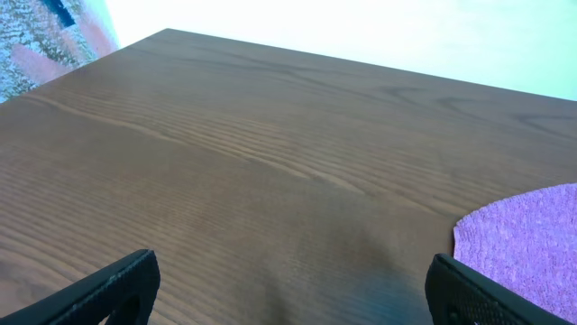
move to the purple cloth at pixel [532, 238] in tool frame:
right: 23.2 centimetres / down: 11.5 centimetres / forward: 14.7 centimetres
